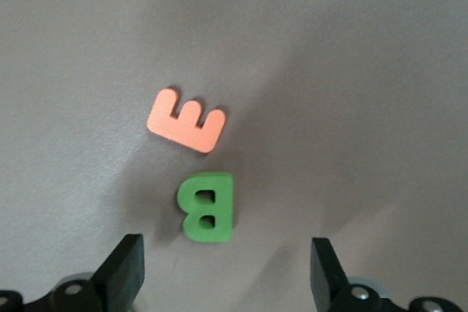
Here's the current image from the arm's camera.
the orange letter at pixel [183, 129] left-right relation to gripper ... left
the green letter at pixel [207, 222] range from camera (centimeters) ... 17.2
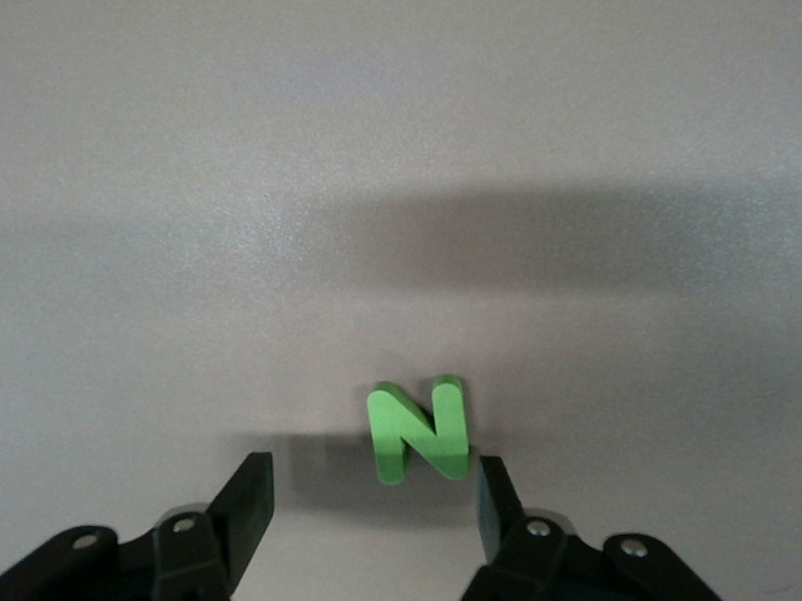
the green letter range from camera (centimeters) ... 15.1
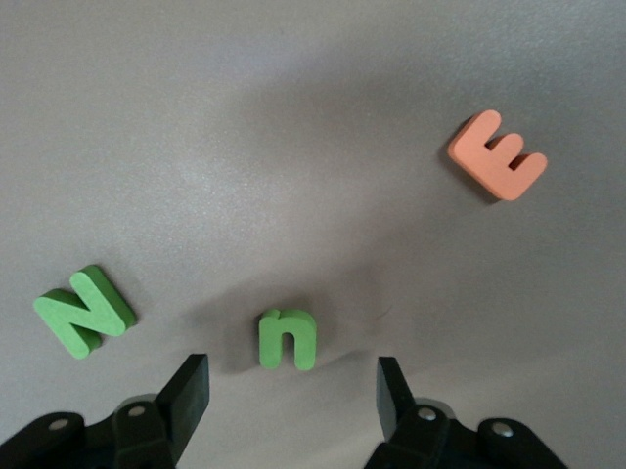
the green letter at pixel [296, 322] range from camera (centimeters) ... 15.2
